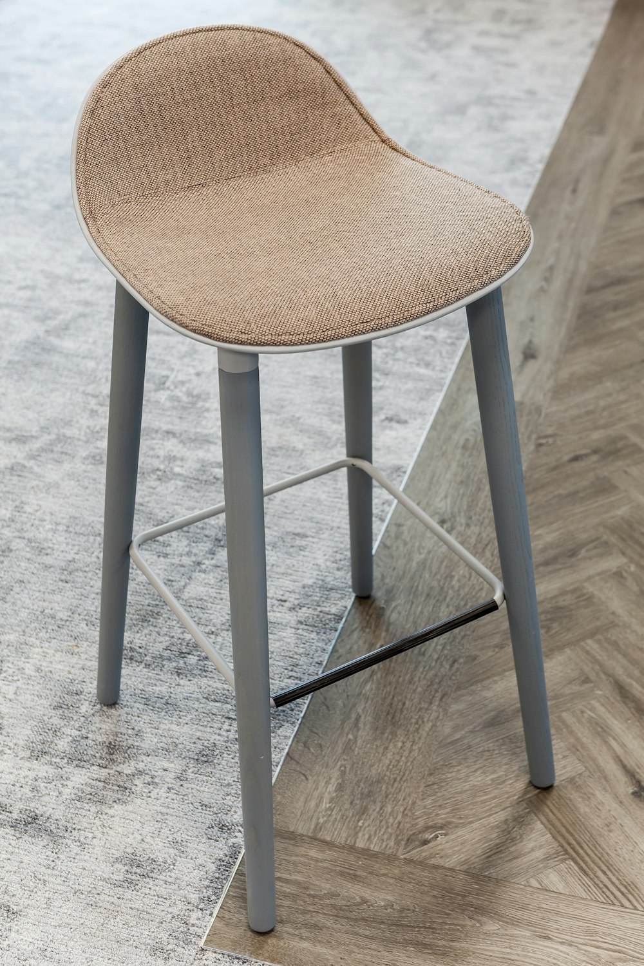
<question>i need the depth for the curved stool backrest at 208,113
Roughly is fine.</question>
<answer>The camera sees the curved stool backrest at 208,113 at a depth of 1.6 m.</answer>
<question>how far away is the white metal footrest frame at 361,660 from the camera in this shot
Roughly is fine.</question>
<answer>The white metal footrest frame at 361,660 is at a depth of 1.7 m.</answer>
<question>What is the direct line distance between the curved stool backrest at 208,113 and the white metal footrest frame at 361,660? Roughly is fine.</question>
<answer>The real-world distance between the curved stool backrest at 208,113 and the white metal footrest frame at 361,660 is approximately 0.6 m.</answer>
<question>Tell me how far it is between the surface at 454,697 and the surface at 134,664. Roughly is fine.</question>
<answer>A straight line from the surface at 454,697 to the surface at 134,664 would be 0.4 m long.</answer>
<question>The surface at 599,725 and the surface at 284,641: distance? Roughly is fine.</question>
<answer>From the surface at 599,725 to the surface at 284,641 it is 0.4 m.</answer>
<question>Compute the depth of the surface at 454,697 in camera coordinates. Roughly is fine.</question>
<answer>Judging by eye, the surface at 454,697 is 1.9 m from the camera.</answer>
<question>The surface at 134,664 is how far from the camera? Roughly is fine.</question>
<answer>The estimated depth of the surface at 134,664 from the camera is 2.0 m.</answer>
